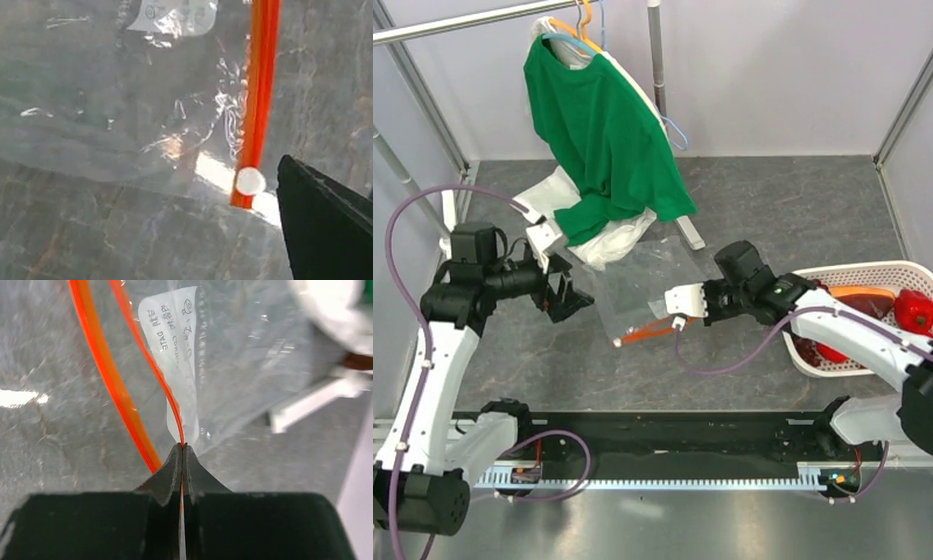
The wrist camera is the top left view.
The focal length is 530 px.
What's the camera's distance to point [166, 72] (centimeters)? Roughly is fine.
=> 40 centimeters
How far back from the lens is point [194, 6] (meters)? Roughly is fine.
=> 0.42 meters
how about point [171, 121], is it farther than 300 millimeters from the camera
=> yes
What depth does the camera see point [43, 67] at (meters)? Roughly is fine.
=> 0.38 meters
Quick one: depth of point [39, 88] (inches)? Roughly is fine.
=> 15 inches
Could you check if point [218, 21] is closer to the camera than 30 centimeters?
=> no
